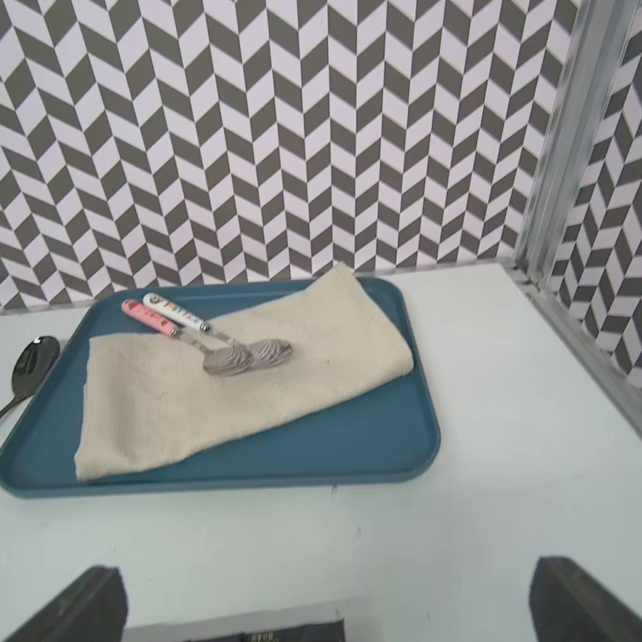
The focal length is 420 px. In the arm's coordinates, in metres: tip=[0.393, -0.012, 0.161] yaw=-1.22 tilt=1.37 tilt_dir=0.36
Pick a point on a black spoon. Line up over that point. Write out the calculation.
Black spoon: at (38, 355)
Where the gripper would land: below the image
Offset right in the image ≈ -0.227 m
Offset up in the image ≈ 0.231 m
Image right, in the arm's axes = (cos(yaw), sin(yaw)) = (cos(-1.22), sin(-1.22)) = (0.344, -0.939)
Image up, in the arm's axes = (-sin(yaw), cos(yaw)) = (0.939, 0.344)
Move = offset right × image right + offset up × image up = -0.227 × (0.344, -0.939) + 0.231 × (0.939, 0.344) = (0.139, 0.293) m
New position = tip + move = (0.393, -0.012) + (0.139, 0.293) = (0.532, 0.281) m
Length of the move = √(0.139² + 0.293²) = 0.324 m
Lined up before moving (within 0.02 m)? 0.324 ≥ 0.02, so no
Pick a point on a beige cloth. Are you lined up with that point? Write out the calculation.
Beige cloth: at (161, 411)
Where the gripper would land: below the image
Offset right in the image ≈ -0.102 m
Offset up in the image ≈ 0.165 m
Image right, in the arm's axes = (cos(yaw), sin(yaw)) = (cos(-1.22), sin(-1.22)) = (0.344, -0.939)
Image up, in the arm's axes = (-sin(yaw), cos(yaw)) = (0.939, 0.344)
Move = offset right × image right + offset up × image up = -0.102 × (0.344, -0.939) + 0.165 × (0.939, 0.344) = (0.120, 0.153) m
New position = tip + move = (0.393, -0.012) + (0.120, 0.153) = (0.513, 0.141) m
Length of the move = √(0.120² + 0.153²) = 0.194 m
Lined up (within 0.02 m)? 0.194 ≥ 0.02, so no
